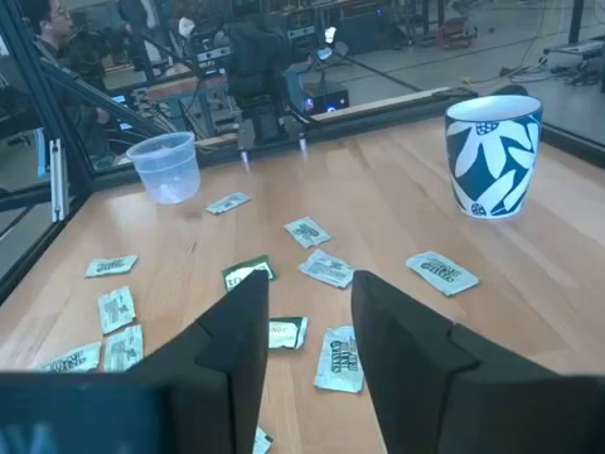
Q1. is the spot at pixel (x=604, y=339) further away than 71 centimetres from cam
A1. No.

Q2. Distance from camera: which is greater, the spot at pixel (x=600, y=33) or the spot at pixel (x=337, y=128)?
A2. Depth comparison of the spot at pixel (x=600, y=33) and the spot at pixel (x=337, y=128): the farther is the spot at pixel (x=600, y=33).

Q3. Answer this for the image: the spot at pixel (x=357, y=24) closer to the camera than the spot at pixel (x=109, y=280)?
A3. No.

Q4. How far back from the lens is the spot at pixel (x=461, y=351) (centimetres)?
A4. The camera is separated from the spot at pixel (x=461, y=351) by 6.6 centimetres.

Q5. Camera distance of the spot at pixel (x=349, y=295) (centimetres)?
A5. The scene depth at the spot at pixel (x=349, y=295) is 36.6 centimetres.

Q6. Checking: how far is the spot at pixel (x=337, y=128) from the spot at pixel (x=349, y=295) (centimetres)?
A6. The spot at pixel (x=349, y=295) lies at a distance from the spot at pixel (x=337, y=128) of about 44.7 centimetres.

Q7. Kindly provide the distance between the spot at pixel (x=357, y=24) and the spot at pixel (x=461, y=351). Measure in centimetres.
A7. The distance of the spot at pixel (x=357, y=24) from the spot at pixel (x=461, y=351) is about 499.3 centimetres.

